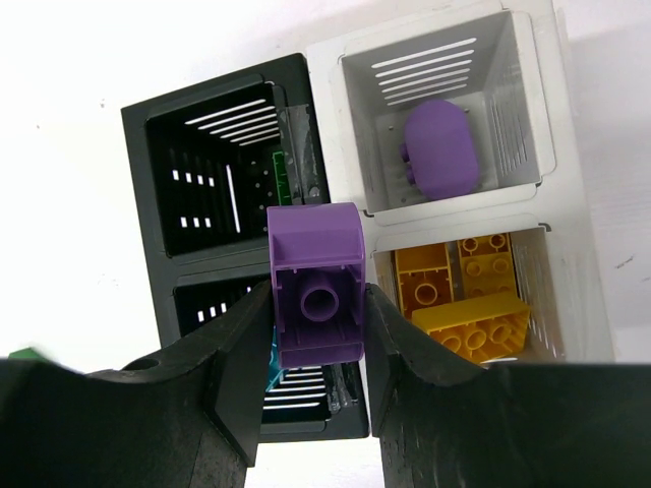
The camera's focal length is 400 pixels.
distance from camera to the white bin at pixel column 437, row 76?
A: 1332 mm
B: 408 mm
C: 225 mm
D: 737 mm
Answer: C
What's the distance to the purple brick at pixel column 316, row 255 from the camera position?
A: 137 mm
B: 400 mm
C: 234 mm
D: 685 mm
Answer: A
Guess how far the black bin at pixel column 194, row 194 is from the lens.
A: 248 mm
B: 438 mm
Answer: A
